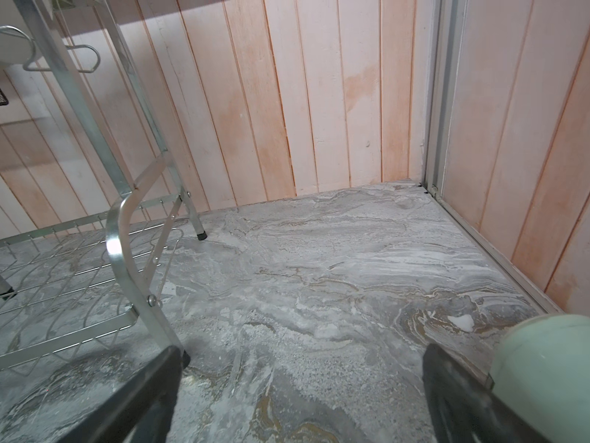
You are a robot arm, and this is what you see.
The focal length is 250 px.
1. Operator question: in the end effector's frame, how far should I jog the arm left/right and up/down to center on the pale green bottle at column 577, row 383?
Right by 0.129 meters and down by 0.028 meters
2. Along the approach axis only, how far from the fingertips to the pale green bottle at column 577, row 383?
About 0.007 meters
